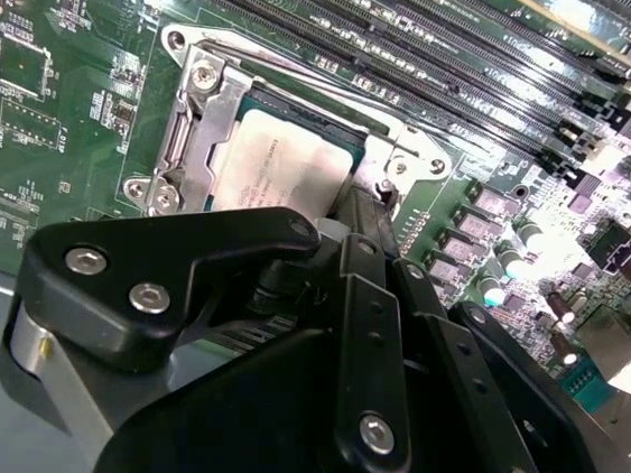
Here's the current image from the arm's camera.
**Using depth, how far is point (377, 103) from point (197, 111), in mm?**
59 mm

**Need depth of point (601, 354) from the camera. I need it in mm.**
166 mm

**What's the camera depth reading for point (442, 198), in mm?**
160 mm

